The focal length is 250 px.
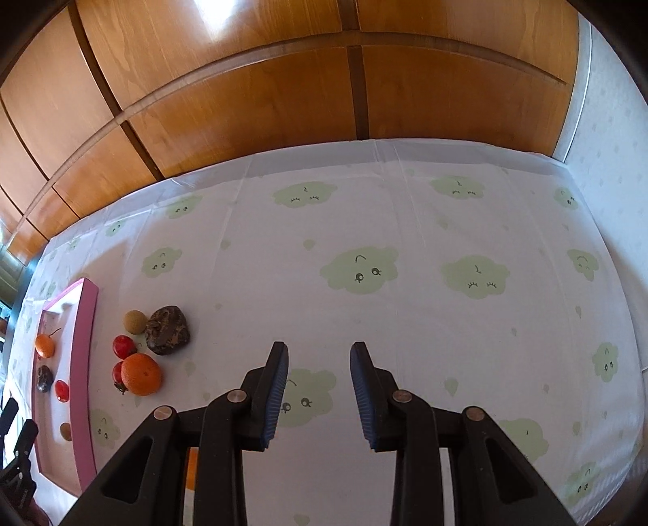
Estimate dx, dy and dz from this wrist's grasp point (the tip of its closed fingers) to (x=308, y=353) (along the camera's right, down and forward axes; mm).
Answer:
(-9, 18, 54)

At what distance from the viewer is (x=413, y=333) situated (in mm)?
177

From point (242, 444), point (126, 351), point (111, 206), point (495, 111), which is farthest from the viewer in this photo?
point (111, 206)

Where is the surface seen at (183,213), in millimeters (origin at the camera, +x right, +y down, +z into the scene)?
(-185, -94, 296)

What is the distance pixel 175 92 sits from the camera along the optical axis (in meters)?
0.24

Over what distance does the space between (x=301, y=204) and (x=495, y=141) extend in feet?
1.14

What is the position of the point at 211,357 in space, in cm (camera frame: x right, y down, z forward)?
(-9.2, 6.4, 19.2)

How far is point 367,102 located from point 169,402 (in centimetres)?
42.4

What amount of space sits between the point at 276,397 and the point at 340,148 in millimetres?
320

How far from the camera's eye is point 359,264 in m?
0.21

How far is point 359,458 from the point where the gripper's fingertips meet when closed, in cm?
8.9

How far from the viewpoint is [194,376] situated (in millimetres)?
185

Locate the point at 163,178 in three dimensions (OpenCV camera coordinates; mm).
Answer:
(-308, -207, 392)

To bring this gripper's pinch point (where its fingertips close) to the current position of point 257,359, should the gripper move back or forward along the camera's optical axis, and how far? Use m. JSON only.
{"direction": "forward", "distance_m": 0.057}

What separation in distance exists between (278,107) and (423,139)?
217 mm

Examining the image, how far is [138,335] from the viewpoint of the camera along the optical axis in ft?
0.71

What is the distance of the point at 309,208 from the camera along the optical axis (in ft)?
0.84

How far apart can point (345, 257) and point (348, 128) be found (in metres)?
0.23

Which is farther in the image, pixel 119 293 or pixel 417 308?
pixel 119 293

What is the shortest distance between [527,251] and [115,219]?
627mm

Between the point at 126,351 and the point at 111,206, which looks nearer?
the point at 126,351

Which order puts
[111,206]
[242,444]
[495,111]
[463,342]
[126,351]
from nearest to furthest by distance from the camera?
[242,444] < [463,342] < [126,351] < [495,111] < [111,206]

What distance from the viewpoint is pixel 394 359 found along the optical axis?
0.17 meters

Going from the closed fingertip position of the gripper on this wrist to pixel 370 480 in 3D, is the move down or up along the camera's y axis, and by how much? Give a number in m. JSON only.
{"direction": "down", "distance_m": 0.100}

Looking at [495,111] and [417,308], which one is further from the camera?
[495,111]

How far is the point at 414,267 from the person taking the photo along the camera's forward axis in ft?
0.67

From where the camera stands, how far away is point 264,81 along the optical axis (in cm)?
25.1
